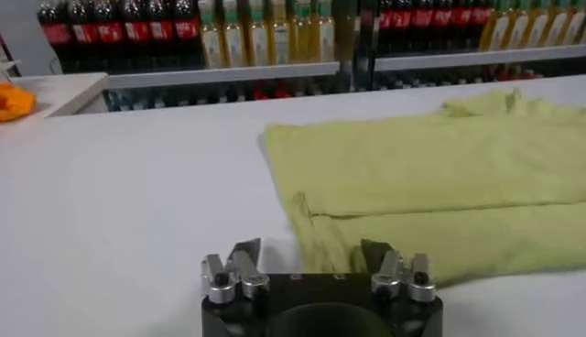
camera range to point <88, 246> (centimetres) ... 24
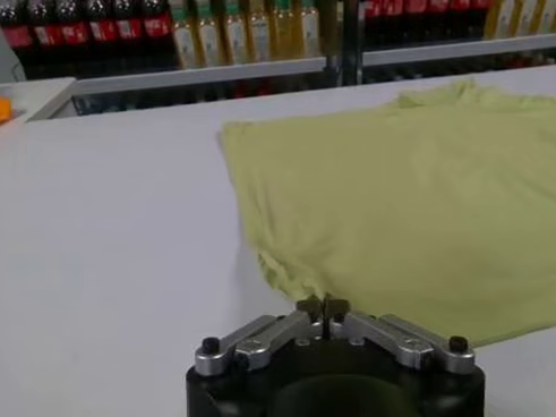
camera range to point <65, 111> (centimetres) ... 83
